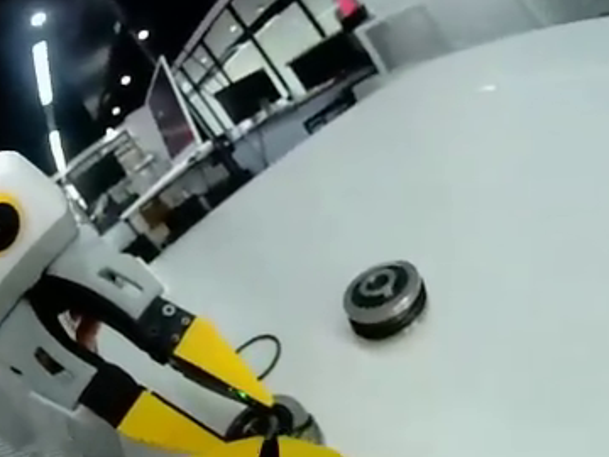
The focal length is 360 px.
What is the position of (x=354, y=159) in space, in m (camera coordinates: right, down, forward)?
(0.067, -0.092, 0.471)

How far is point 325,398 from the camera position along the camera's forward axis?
0.495ft

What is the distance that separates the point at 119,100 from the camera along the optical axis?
4114 millimetres

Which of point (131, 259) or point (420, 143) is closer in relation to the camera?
point (131, 259)

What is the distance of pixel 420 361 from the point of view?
143 mm

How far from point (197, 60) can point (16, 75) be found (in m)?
2.449

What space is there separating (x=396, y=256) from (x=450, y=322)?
7.6cm

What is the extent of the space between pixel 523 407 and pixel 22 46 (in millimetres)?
3311

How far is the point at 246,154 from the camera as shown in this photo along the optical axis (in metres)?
2.520

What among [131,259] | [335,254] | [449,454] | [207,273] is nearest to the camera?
[449,454]

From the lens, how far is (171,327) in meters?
0.138

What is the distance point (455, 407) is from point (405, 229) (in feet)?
0.492

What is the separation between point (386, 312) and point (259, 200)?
16.51 inches

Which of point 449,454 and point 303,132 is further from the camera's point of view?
point 303,132

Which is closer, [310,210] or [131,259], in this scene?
[131,259]

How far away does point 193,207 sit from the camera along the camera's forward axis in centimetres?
308.7

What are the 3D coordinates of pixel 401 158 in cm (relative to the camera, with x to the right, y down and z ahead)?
(10.8, -7.8, 38.3)

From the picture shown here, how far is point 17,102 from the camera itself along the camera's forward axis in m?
2.517

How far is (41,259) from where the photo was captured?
0.131 m

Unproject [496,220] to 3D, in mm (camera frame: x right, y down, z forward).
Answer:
(119, -7, 199)

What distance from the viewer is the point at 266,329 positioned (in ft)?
0.747

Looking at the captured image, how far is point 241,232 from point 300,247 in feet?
0.533

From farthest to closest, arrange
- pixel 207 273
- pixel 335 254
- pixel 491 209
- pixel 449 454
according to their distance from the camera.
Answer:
pixel 207 273 > pixel 335 254 > pixel 491 209 > pixel 449 454
